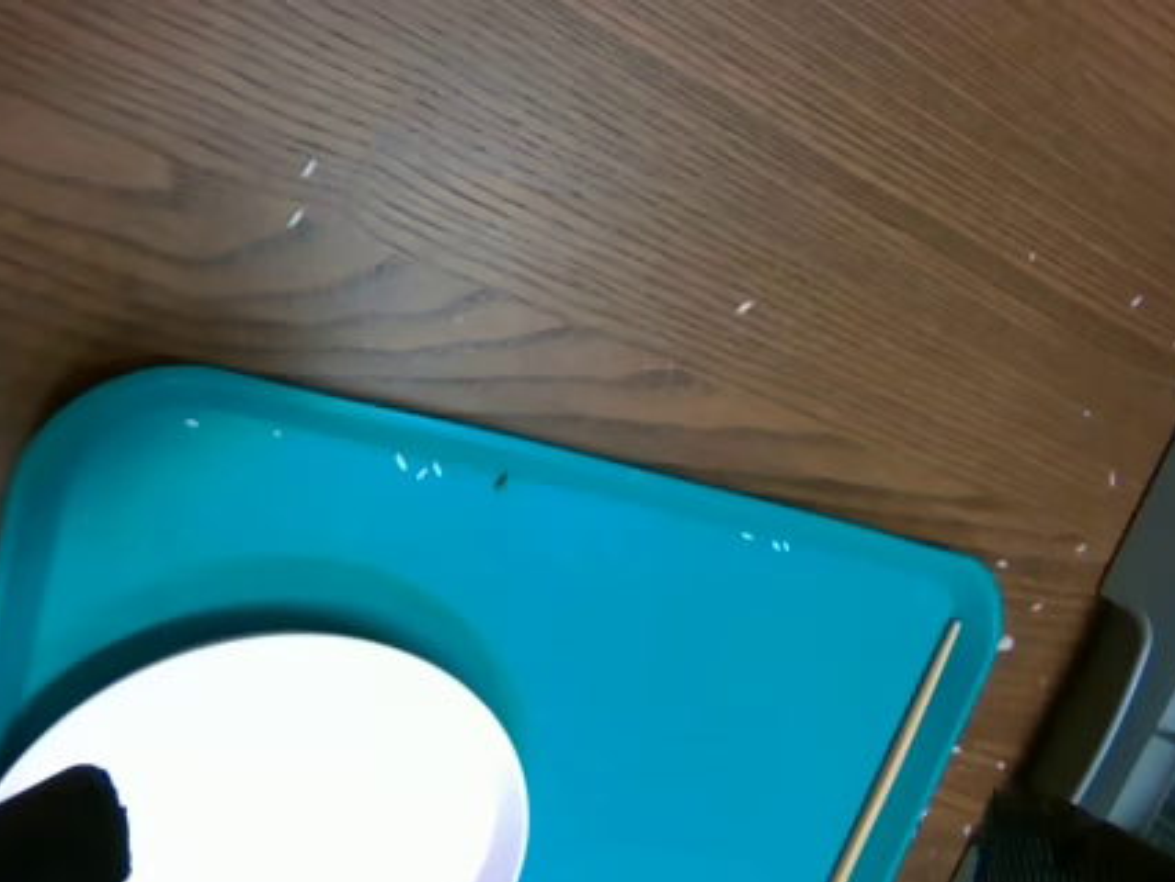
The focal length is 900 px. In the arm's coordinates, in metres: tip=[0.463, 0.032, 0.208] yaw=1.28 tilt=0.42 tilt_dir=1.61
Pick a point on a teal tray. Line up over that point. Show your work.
Teal tray: pixel (690, 632)
Going straight down, the gripper lands at: (292, 413)
Error right in the picture ≈ 0.150 m
Error up in the picture ≈ -0.104 m
Picture right, in the arm's axes = (cos(yaw), sin(yaw)) = (cos(1.28), sin(1.28)) = (0.287, 0.958)
Picture up, in the arm's axes = (-sin(yaw), cos(yaw)) = (-0.958, 0.287)
Move = error right × picture right + error up × picture up = 0.150 × (0.287, 0.958) + (-0.104) × (-0.958, 0.287) = (0.143, 0.114) m
New position = tip + move = (0.463, 0.032) + (0.143, 0.114) = (0.606, 0.146) m
Distance to move = √(0.143² + 0.114²) = 0.183 m
Lined up already (within 0.02 m)? 0.183 ≥ 0.02, so no
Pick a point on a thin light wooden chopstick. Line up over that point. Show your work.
Thin light wooden chopstick: pixel (947, 646)
Going straight down, the gripper lands at: (292, 413)
Error right in the picture ≈ 0.291 m
Error up in the picture ≈ -0.136 m
Picture right, in the arm's axes = (cos(yaw), sin(yaw)) = (cos(1.28), sin(1.28)) = (0.287, 0.958)
Picture up, in the arm's axes = (-sin(yaw), cos(yaw)) = (-0.958, 0.287)
Move = error right × picture right + error up × picture up = 0.291 × (0.287, 0.958) + (-0.136) × (-0.958, 0.287) = (0.214, 0.240) m
New position = tip + move = (0.463, 0.032) + (0.214, 0.240) = (0.677, 0.272) m
Distance to move = √(0.214² + 0.240²) = 0.322 m
Lined up already (within 0.02 m)? 0.322 ≥ 0.02, so no
